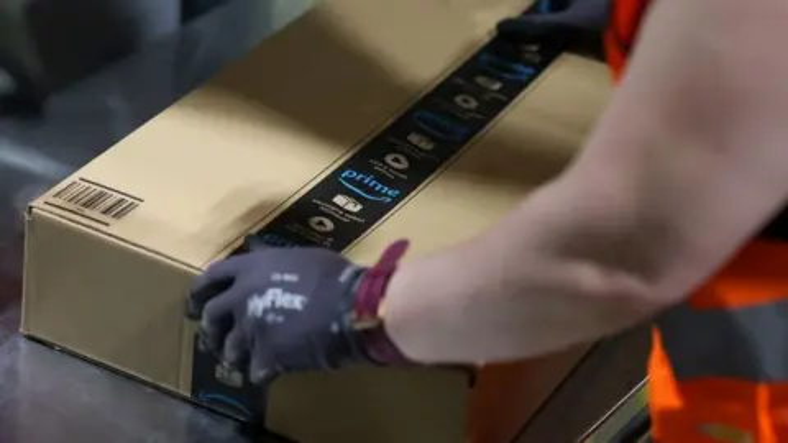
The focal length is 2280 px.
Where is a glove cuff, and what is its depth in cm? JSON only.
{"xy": [373, 304], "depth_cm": 175.9}
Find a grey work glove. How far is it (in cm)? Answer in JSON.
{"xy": [294, 310], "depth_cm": 181.3}
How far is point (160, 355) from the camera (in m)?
2.006
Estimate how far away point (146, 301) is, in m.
1.975
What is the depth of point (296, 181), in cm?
207.4
